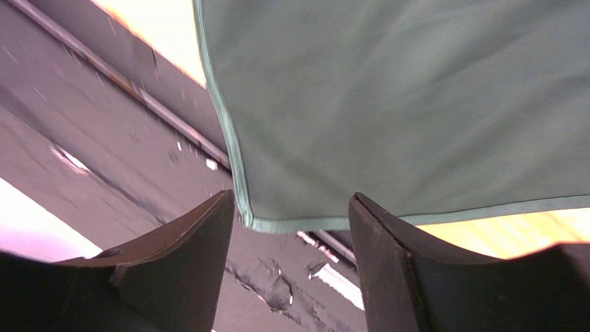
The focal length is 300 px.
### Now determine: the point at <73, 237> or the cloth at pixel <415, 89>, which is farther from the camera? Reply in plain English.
The farther one is the point at <73, 237>.

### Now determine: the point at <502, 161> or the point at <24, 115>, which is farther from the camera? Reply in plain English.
The farther one is the point at <24, 115>.

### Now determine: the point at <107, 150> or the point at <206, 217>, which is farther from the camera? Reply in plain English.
The farther one is the point at <107, 150>.

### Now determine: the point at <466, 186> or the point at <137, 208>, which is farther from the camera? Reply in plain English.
The farther one is the point at <137, 208>.

